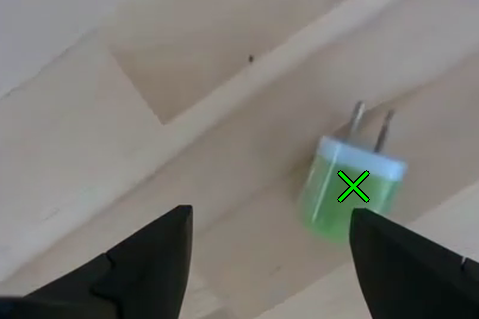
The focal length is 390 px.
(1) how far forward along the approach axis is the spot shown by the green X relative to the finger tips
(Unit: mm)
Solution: Close to 38 millimetres.
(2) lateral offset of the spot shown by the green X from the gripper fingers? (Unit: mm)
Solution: Best guess: 35 millimetres to the right.
